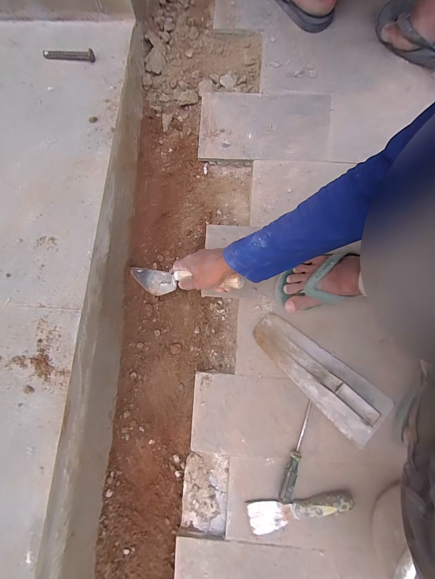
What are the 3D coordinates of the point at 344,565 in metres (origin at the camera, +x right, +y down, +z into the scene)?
(0.237, 0.519, 0.504)

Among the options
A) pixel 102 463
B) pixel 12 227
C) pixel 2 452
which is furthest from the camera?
pixel 102 463

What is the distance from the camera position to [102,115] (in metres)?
0.504

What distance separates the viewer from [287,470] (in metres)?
0.501

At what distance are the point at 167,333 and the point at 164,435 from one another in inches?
8.26

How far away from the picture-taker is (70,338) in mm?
422

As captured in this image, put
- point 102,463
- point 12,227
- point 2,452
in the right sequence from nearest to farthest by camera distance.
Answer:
point 2,452 → point 12,227 → point 102,463

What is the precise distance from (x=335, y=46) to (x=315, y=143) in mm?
225

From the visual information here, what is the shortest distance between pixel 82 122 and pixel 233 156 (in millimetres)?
299

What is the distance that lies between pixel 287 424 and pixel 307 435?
41 mm

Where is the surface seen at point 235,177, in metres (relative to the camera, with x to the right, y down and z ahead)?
(0.041, -0.254, 0.609)

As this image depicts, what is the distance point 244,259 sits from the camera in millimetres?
390

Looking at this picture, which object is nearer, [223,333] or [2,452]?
[2,452]

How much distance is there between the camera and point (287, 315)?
1.780 feet

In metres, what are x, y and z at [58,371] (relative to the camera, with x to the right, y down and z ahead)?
(-0.243, 0.126, 0.412)

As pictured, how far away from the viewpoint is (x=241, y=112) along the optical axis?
58.4 cm

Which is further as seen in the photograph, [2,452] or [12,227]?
[12,227]

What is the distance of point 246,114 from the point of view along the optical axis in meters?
0.581

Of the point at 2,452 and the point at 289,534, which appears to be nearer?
the point at 2,452

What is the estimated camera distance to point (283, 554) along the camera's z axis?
19.82 inches

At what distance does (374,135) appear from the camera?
566 millimetres

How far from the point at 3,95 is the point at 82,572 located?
0.898 m

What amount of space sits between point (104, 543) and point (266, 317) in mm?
551
